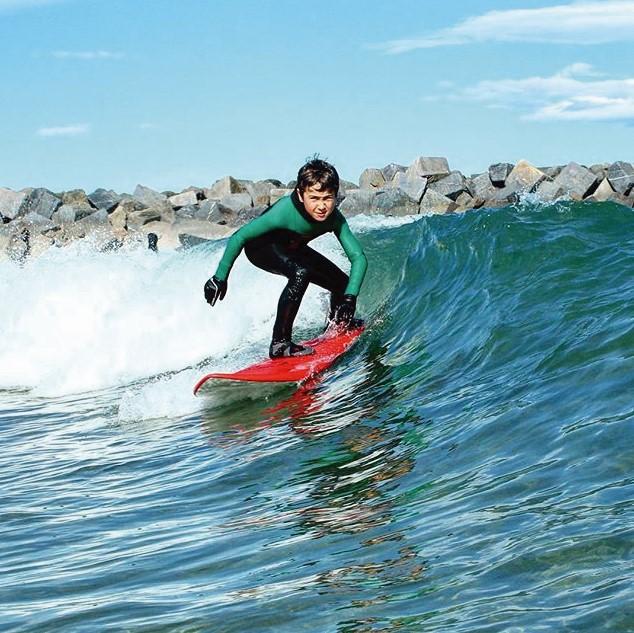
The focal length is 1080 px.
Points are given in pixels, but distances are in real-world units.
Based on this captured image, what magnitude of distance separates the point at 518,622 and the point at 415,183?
23301 millimetres

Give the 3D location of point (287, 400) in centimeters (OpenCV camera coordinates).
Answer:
(-20, 58, 744)

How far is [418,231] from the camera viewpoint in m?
12.1

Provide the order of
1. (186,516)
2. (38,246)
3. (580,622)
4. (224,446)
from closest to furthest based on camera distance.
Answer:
(580,622) → (186,516) → (224,446) → (38,246)

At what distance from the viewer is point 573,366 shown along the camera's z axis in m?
5.85

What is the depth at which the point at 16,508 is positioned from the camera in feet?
18.4

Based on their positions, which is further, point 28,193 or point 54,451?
point 28,193

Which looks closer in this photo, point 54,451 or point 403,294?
point 54,451

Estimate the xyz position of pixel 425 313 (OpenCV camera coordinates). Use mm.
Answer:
(917, -25, 9133)

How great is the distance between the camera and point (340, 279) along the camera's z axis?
820 cm

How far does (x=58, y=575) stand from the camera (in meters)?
4.25

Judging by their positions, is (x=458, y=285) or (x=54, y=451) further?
(x=458, y=285)

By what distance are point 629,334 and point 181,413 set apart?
3.26m

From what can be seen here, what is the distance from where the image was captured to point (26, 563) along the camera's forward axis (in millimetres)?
4504

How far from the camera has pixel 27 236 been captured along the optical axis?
25312 millimetres

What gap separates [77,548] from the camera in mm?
4668

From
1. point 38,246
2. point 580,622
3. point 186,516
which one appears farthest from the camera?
point 38,246

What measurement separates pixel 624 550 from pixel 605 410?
1.65 m

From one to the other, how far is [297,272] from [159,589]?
4.12 m

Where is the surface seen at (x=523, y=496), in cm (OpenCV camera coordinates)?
(79, 69, 411)

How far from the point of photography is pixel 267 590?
3.63m

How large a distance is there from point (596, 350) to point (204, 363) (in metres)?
5.31

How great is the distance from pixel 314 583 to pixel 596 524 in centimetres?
96
